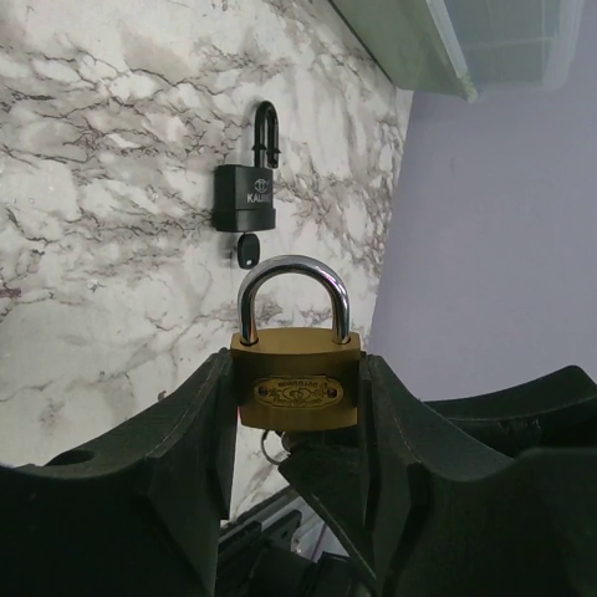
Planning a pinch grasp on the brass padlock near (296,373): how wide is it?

roughly 3.6 centimetres

